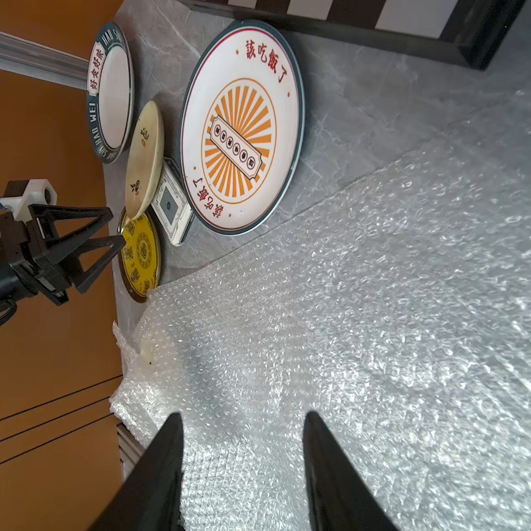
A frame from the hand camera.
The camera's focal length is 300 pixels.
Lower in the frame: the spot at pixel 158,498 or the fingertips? the spot at pixel 158,498
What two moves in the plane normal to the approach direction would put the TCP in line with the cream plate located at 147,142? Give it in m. left 0.138 meters, up 0.039 meters
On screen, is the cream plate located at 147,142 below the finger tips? no
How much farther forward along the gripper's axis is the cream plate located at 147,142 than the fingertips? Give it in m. 0.375 meters
